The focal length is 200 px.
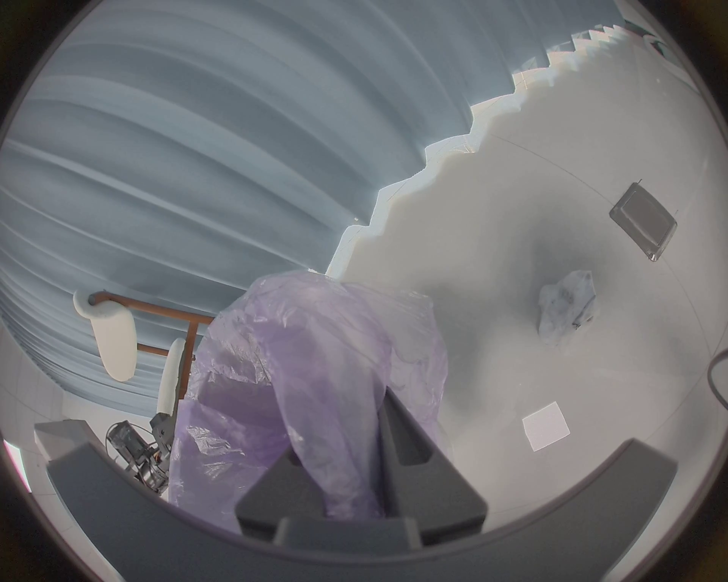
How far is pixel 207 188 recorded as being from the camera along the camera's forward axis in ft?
1.249

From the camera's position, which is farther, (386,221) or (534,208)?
(386,221)

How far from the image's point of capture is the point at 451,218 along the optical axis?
1.380 feet

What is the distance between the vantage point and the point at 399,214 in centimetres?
55.1

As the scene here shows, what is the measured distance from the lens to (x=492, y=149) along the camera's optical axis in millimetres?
371

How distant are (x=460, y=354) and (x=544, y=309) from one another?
163 millimetres

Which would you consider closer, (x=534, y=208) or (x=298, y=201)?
(x=534, y=208)

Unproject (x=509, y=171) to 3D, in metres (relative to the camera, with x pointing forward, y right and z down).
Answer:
(0.334, 0.327, -0.270)

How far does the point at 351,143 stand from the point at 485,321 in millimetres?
520

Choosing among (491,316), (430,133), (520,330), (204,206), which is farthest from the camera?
(430,133)

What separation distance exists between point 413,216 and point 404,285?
0.197m

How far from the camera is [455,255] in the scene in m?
0.392

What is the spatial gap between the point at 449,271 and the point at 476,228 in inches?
4.39

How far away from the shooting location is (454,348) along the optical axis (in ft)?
1.122

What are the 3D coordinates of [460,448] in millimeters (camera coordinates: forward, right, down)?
(269, 172, 278)

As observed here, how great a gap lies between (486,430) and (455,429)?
0.056 metres

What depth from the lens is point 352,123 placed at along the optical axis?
1.228 ft

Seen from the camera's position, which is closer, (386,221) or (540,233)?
(540,233)

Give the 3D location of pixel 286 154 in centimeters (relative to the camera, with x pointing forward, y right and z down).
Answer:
(38.3, -17.8, -31.8)

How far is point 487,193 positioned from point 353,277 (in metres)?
0.433

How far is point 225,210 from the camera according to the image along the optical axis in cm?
42.5

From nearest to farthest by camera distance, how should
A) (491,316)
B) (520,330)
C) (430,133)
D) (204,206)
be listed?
1. (520,330)
2. (491,316)
3. (204,206)
4. (430,133)

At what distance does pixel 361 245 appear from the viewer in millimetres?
639
